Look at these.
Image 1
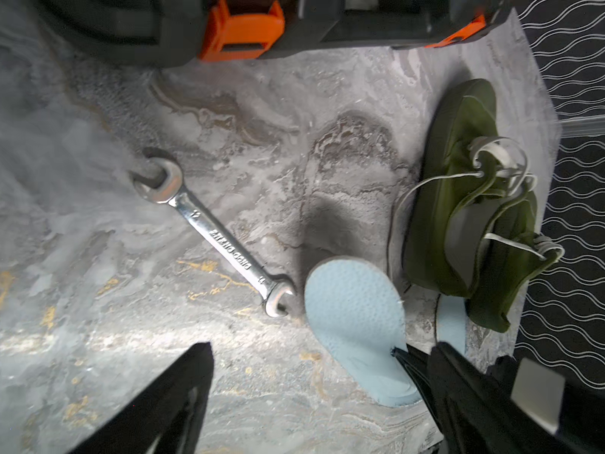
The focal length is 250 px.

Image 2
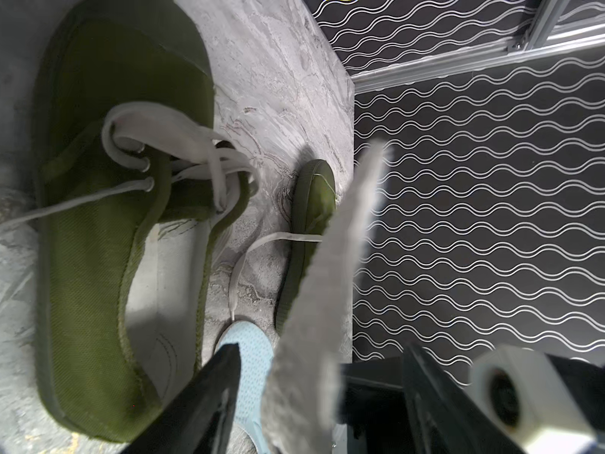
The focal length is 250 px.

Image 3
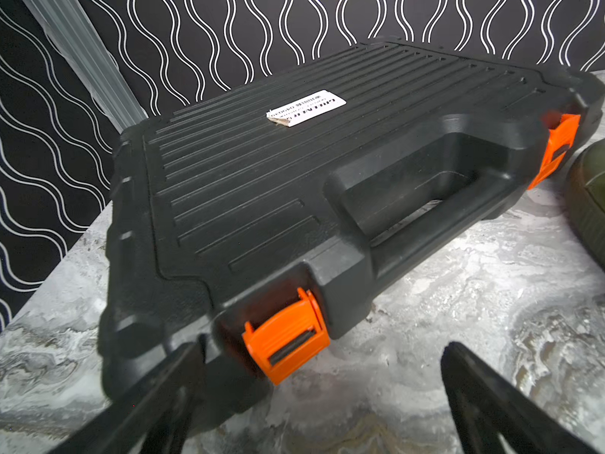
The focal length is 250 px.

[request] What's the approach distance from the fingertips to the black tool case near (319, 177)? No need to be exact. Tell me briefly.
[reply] Looks like 8 centimeters.
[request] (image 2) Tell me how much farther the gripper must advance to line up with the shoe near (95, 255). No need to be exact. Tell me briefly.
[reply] Around 5 centimeters to go.
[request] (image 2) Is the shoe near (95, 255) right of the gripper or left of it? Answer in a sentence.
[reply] It's left for the shoe near (95, 255).
